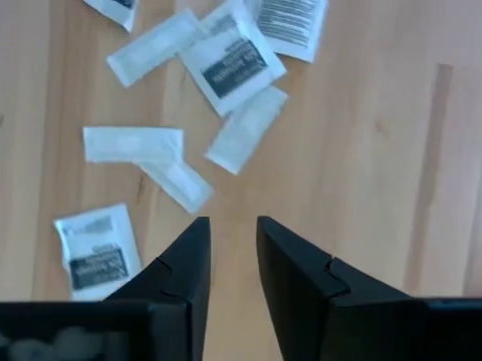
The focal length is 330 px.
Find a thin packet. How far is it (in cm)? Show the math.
Pixel: (100, 255)
Endpoints: (63, 263), (135, 245)
Span in pixels = sqrt((135 - 63)^2 + (263 - 245)^2) = 74 px
Physical span ≈ 4.7 cm
Distance = focal length * physical span / span in pixels = 330 * 4.7 / 74 = 21.0 cm
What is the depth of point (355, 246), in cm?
21.9
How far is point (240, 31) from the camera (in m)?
0.20
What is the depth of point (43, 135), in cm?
20.3
